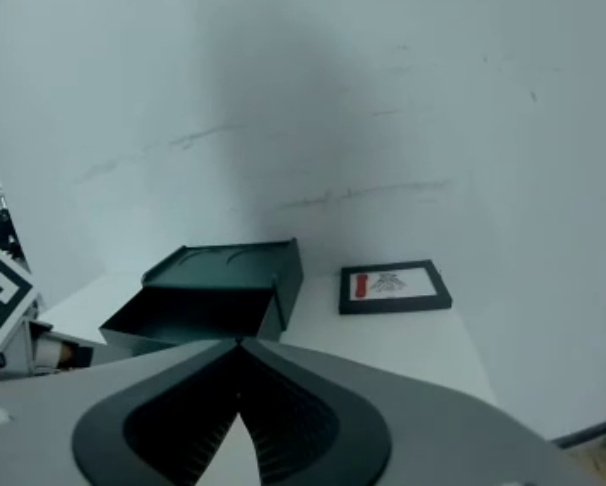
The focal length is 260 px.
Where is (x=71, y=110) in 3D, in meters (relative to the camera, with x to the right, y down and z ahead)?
(-0.538, -0.313, 0.410)

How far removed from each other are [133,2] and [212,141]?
0.343 m

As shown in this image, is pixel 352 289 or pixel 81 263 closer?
pixel 352 289

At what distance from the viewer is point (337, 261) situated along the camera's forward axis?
452 mm

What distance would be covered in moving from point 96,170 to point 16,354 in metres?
0.510

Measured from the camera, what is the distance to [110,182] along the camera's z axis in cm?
46.8

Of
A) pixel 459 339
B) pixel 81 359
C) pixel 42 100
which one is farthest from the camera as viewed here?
pixel 42 100

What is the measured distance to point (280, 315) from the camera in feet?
1.122

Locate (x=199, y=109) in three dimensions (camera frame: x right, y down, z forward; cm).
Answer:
(-17.0, -23.1, 38.3)

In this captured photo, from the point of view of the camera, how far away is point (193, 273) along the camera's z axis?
389 mm

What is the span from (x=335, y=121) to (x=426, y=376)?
345 mm

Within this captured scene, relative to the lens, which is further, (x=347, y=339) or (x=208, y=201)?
(x=208, y=201)

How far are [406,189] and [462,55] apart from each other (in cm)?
21.5

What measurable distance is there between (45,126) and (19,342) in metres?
0.694

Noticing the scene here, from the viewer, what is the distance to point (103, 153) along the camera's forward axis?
0.442m

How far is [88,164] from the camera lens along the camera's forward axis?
0.459 m

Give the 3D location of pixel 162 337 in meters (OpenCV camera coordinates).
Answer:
(-0.209, 0.151, 0.351)

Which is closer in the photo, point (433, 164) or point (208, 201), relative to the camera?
point (433, 164)

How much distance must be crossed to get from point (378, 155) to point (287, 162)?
0.458 ft

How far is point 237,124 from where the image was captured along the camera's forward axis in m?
0.387

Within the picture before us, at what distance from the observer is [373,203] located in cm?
40.6

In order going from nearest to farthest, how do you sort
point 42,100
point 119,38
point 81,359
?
point 81,359
point 119,38
point 42,100

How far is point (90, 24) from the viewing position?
12.70 inches
